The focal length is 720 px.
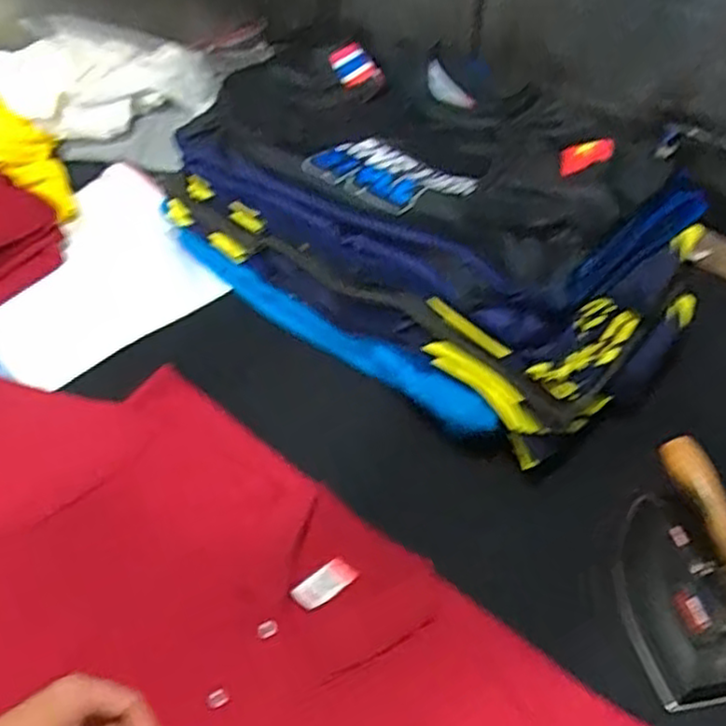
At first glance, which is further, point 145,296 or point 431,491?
point 145,296

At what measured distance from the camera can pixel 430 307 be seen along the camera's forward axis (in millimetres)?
759

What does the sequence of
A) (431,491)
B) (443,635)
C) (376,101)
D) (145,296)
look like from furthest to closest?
(145,296)
(376,101)
(431,491)
(443,635)

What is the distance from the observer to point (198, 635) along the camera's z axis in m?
0.652

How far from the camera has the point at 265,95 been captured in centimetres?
83.3

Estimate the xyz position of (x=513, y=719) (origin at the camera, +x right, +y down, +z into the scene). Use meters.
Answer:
(0.123, 0.291, 0.590)

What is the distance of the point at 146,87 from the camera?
108.9 cm

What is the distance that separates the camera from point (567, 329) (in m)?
0.721

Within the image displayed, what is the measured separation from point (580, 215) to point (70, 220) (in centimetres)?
69.0

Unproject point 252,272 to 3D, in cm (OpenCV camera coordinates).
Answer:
(-13.8, -11.2, 89.8)

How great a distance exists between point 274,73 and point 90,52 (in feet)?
1.124

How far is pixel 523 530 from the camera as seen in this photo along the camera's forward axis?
29.77 inches

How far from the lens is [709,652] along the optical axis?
620 millimetres

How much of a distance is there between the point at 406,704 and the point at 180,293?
711 mm

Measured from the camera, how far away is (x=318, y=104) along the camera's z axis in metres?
0.857

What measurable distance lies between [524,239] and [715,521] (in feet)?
0.999

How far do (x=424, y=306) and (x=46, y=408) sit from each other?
0.434 metres

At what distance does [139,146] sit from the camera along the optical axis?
3.598 feet

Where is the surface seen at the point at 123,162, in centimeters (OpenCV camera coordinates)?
(-35.7, -29.9, 107.7)

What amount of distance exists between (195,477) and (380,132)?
1.498ft

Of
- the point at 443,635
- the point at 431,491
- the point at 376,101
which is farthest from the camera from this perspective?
the point at 376,101

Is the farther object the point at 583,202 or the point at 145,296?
the point at 145,296

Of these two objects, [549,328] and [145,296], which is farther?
[145,296]
